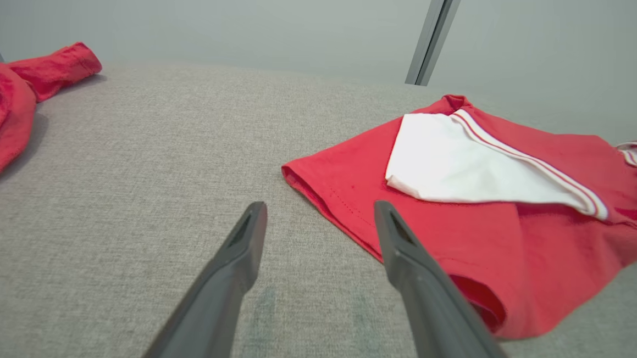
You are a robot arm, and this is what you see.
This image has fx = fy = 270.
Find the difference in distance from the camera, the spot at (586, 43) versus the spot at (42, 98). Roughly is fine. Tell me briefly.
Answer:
Close to 15 inches.
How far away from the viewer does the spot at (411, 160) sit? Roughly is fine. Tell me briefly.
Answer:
Maybe 8 inches.
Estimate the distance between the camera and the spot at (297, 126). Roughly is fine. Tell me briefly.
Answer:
The spot at (297, 126) sits about 10 inches away.
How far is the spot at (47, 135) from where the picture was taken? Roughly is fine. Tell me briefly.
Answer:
The depth is 8 inches.
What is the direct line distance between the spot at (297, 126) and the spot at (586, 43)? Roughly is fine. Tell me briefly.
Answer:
I get 33 inches.
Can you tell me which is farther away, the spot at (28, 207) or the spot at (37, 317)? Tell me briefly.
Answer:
The spot at (28, 207), it's more distant.
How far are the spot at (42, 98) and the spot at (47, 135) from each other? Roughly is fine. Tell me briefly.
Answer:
Estimated: 3 inches.
